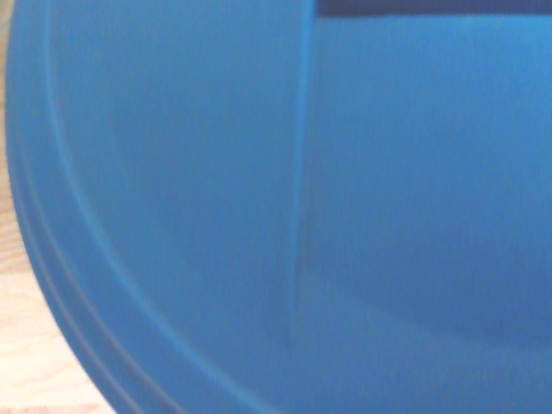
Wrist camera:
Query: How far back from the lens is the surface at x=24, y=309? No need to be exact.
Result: 32 centimetres
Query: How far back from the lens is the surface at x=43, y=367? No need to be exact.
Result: 31 centimetres
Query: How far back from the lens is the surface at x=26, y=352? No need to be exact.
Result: 31 centimetres
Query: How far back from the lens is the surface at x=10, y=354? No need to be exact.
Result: 31 centimetres
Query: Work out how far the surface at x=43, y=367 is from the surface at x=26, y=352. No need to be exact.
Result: 1 centimetre
